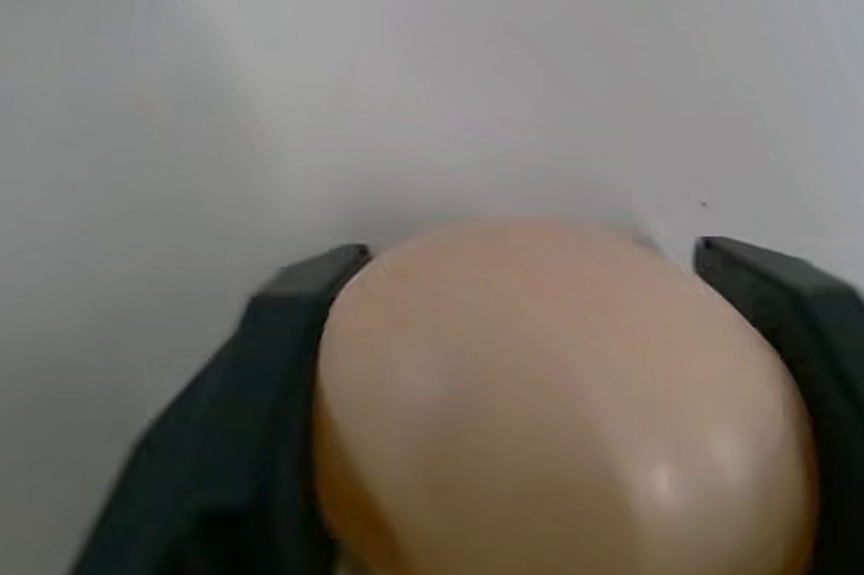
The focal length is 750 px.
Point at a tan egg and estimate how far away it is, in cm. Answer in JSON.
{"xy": [562, 447], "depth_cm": 6.0}
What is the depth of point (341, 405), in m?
0.067
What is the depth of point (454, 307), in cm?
6.8
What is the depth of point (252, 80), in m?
0.134
